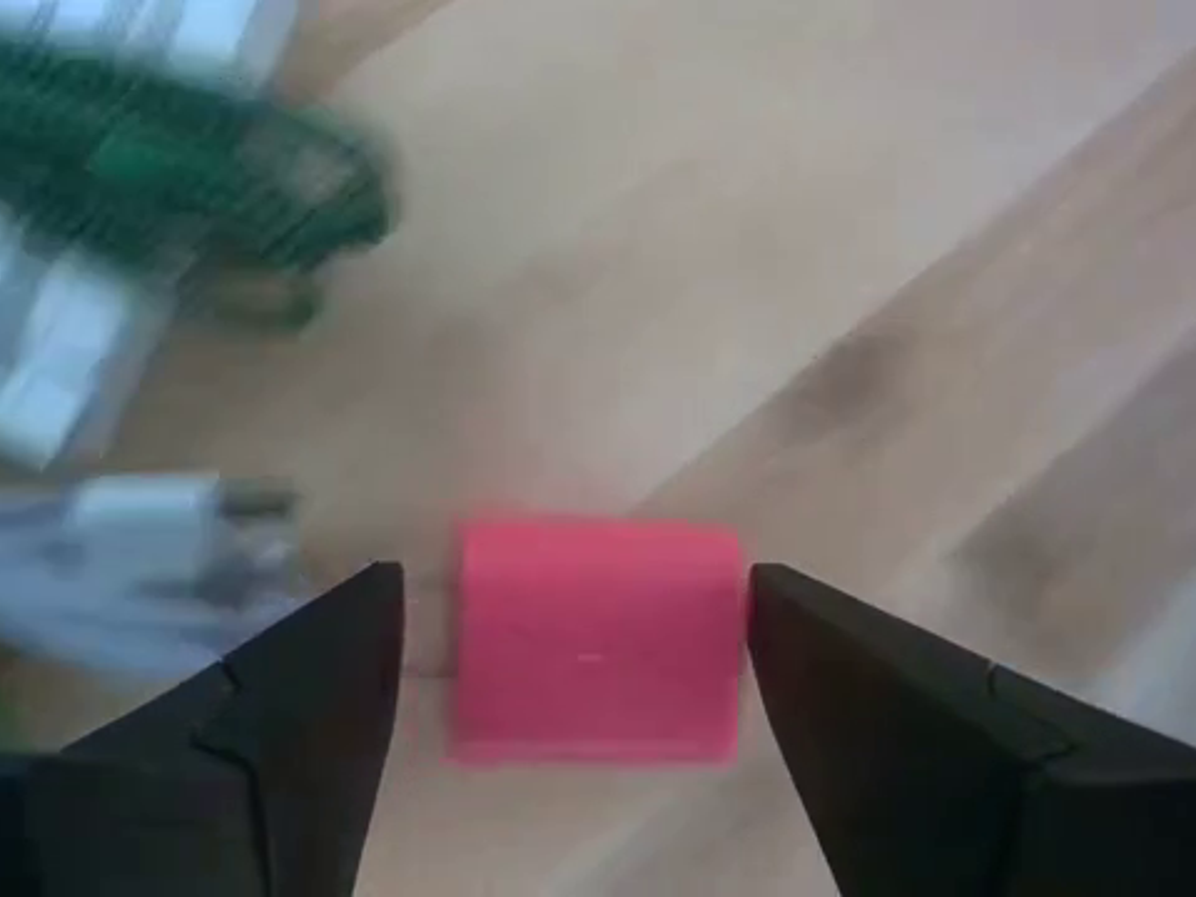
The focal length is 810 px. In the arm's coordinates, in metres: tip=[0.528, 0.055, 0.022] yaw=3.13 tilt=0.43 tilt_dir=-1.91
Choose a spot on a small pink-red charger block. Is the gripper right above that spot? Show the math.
Small pink-red charger block: at (601, 599)
Going straight down, the gripper lands at: (580, 591)
Gap right in the picture: about 0.002 m
Gap up in the picture: about -0.001 m
Picture right, in the arm's axes = (cos(yaw), sin(yaw)) = (cos(3.13), sin(3.13)) = (-1.000, 0.012)
Picture up, in the arm's axes = (-sin(yaw), cos(yaw)) = (-0.012, -1.000)
Move = gap right * picture right + gap up * picture up = 0.002 * (-1.000, 0.012) + (-0.001) * (-0.012, -1.000) = (-0.002, 0.001) m
New position = tip + move = (0.528, 0.055) + (-0.002, 0.001) = (0.526, 0.056) m
Length of the move = sqrt((-0.002)^2 + 0.001^2) = 0.002 m
Lined up (within 0.02 m)? 0.002 < 0.02, so yes
